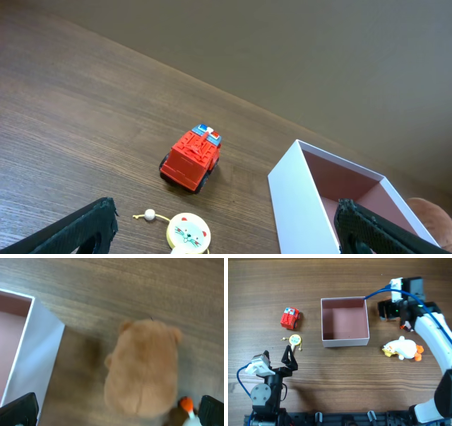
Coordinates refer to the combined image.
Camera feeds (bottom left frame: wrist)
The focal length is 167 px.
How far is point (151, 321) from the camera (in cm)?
16.6
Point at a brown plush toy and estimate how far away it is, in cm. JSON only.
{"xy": [144, 369], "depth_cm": 14.6}
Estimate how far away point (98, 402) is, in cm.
21.7
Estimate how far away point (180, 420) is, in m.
0.218
